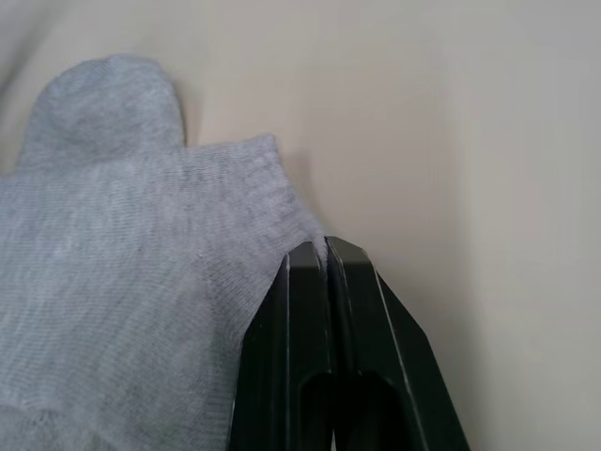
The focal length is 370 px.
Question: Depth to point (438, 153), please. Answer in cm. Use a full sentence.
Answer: The estimated depth of point (438, 153) from the camera is 10.7 centimetres.

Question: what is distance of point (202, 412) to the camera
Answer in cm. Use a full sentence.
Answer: The range from the camera to point (202, 412) is 7.5 centimetres.

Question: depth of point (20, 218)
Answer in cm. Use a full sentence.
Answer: Point (20, 218) lies at roughly 11.8 centimetres from the camera.

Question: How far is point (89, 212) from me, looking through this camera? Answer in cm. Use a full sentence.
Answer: The distance between the lens and point (89, 212) is 11.5 centimetres.

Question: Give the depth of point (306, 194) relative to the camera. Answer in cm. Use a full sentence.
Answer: The camera's distance to point (306, 194) comes out to 10.7 centimetres.

